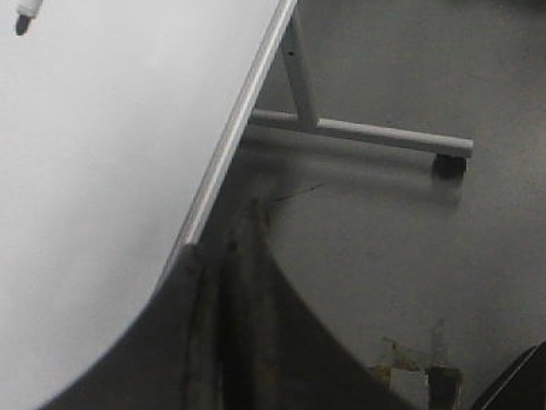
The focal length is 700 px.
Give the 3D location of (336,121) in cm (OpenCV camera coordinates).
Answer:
(12.5, -16.5, 138.2)

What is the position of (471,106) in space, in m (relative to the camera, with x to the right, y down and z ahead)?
(0.407, -0.205, 1.459)

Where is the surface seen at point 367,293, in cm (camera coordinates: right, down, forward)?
(16.8, 15.7, 128.8)

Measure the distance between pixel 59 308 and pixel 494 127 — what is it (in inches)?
45.16

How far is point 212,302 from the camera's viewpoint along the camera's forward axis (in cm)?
11.3

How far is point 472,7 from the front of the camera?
159.5cm

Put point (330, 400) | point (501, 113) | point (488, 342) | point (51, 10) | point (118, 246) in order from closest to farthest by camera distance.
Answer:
point (330, 400)
point (51, 10)
point (118, 246)
point (488, 342)
point (501, 113)

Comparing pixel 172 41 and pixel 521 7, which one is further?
pixel 521 7

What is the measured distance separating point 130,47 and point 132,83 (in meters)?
0.03

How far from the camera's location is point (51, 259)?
45.2cm

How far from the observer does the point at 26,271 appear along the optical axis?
439 millimetres

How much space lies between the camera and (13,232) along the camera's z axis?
0.43m

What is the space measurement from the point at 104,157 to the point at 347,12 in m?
1.30

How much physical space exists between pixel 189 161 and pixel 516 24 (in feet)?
4.04

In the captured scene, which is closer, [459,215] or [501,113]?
[459,215]

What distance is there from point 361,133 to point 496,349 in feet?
1.46

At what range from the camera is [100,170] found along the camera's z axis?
0.47 m

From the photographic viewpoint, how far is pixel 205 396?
3.09 inches

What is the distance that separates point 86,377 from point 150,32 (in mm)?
448

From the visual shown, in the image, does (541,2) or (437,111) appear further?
(541,2)

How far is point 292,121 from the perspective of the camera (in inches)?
54.86

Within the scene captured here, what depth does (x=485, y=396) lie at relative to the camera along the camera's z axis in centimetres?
108.6

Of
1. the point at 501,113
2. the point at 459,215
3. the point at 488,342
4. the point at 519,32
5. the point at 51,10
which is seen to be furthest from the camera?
the point at 519,32
